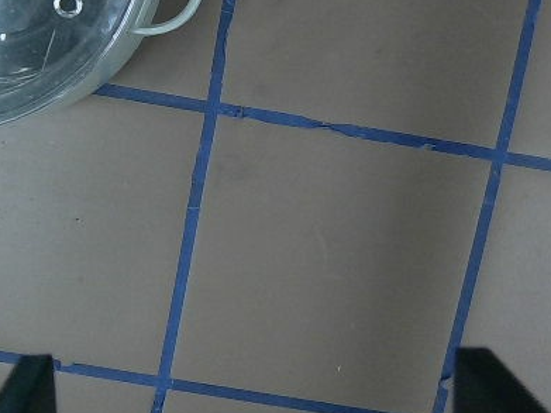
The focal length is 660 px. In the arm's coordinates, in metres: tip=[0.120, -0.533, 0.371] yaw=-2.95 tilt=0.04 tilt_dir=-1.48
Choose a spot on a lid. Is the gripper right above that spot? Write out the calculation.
Lid: at (17, 30)
Going straight down, the gripper lands at: (216, 168)
Offset right in the picture ≈ -0.130 m
Offset up in the picture ≈ 0.106 m
Picture right, in the arm's axes = (cos(yaw), sin(yaw)) = (cos(-2.95), sin(-2.95)) = (-0.982, -0.190)
Picture up, in the arm's axes = (-sin(yaw), cos(yaw)) = (0.190, -0.982)
Move = offset right × picture right + offset up × picture up = -0.130 × (-0.982, -0.190) + 0.106 × (0.190, -0.982) = (0.148, -0.079) m
New position = tip + move = (0.120, -0.533) + (0.148, -0.079) = (0.268, -0.612) m
Distance to move = √(0.148² + (-0.079)²) = 0.168 m
Lined up (within 0.02 m)? 0.168 ≥ 0.02, so no
